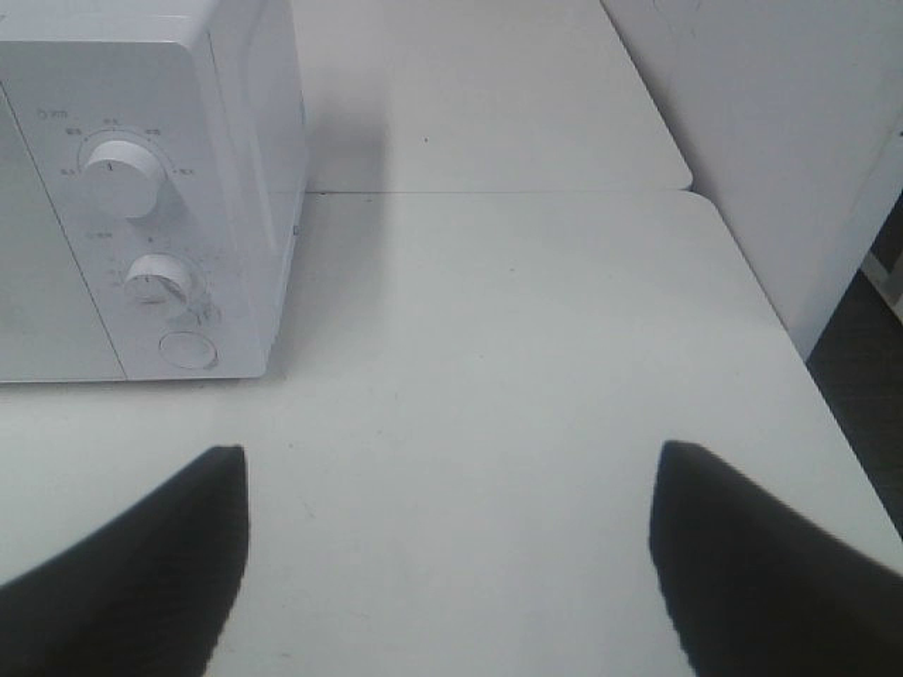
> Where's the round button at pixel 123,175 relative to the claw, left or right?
left
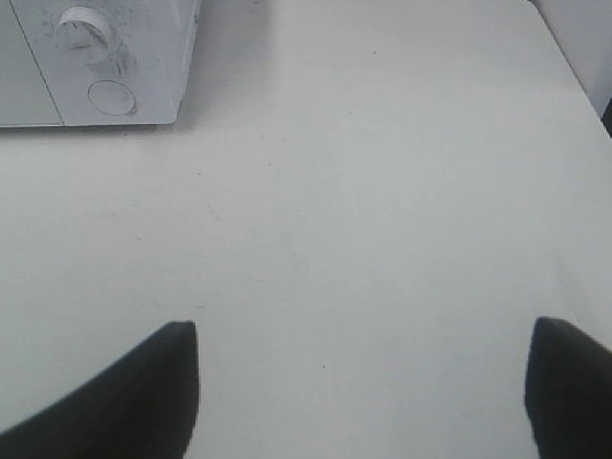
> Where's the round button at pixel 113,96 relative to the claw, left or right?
left
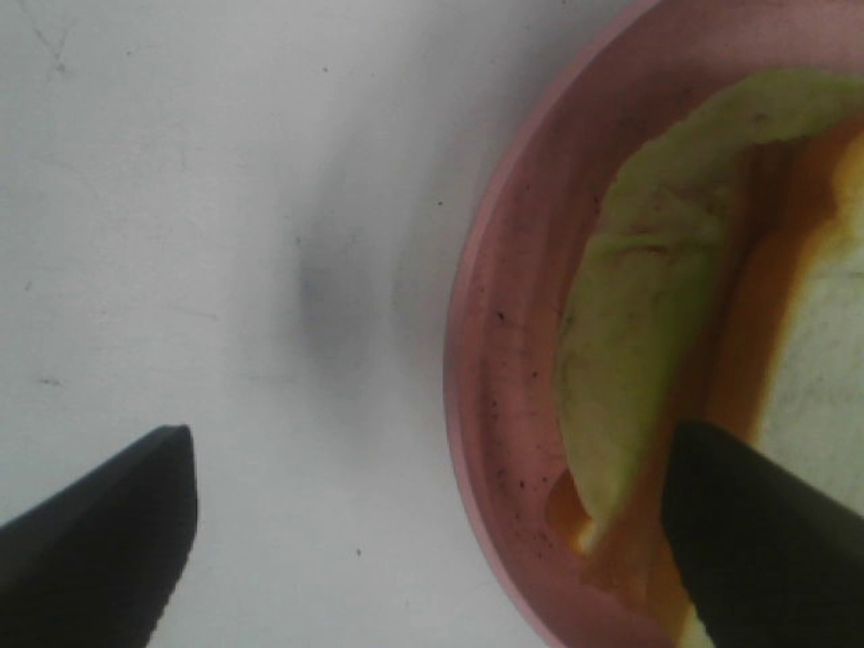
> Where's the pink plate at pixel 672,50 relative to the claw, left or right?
right
